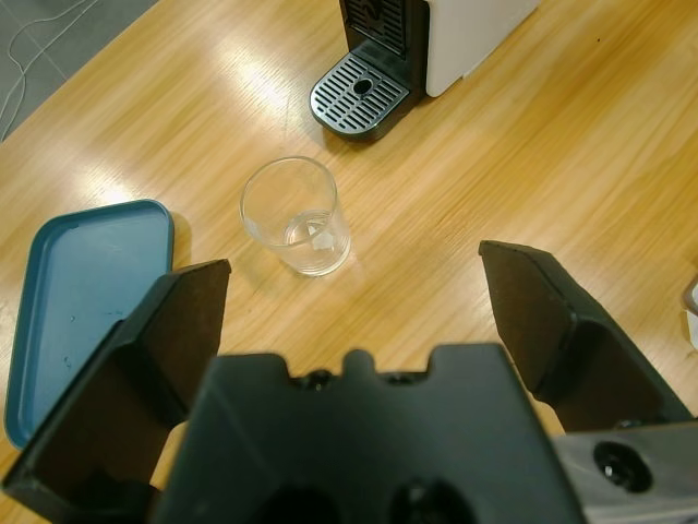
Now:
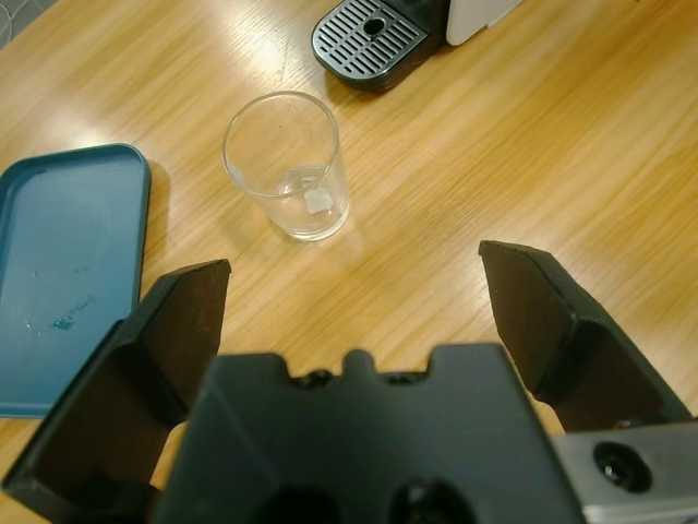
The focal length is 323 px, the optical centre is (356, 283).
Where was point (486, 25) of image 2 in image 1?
[461, 76]
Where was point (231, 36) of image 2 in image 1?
[239, 99]
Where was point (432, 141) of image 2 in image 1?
[420, 181]
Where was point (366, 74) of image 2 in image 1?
[358, 129]
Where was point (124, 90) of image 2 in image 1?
[146, 150]
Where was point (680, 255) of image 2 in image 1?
[652, 270]
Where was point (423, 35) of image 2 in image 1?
[406, 92]
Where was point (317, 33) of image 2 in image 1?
[314, 95]
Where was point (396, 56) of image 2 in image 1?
[383, 111]
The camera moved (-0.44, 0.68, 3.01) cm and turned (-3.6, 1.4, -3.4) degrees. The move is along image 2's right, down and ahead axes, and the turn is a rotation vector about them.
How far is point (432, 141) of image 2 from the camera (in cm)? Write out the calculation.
Same point in image 1: (420, 181)
Lens distortion: small
Without the rotation = (420, 181) rotated by (3.6, -1.4, 3.4) degrees = (420, 163)
Parallax in y = 163 - 141 = 22 px
Pixels from centre = 163 - 283 = -120 px
Depth = (focal length * move down - pixels from centre * move ahead) / parallax = (323 * 0.68 - (-120) * 3.01) / 22 = (219.64 - (-361.2)) / 22 = 580.84 / 22 = 26.4 cm
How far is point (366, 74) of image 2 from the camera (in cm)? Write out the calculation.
Same point in image 1: (358, 129)
Lens distortion: small
Without the rotation = (358, 129) rotated by (3.6, -1.4, 3.4) degrees = (360, 104)
Parallax in y = 104 - 74 = 30 px
Pixels from centre = 104 - 283 = -179 px
Depth = (focal length * move down - pixels from centre * move ahead) / parallax = (323 * 0.68 - (-179) * 3.01) / 30 = (219.64 - (-538.79)) / 30 = 758.43 / 30 = 25.3 cm
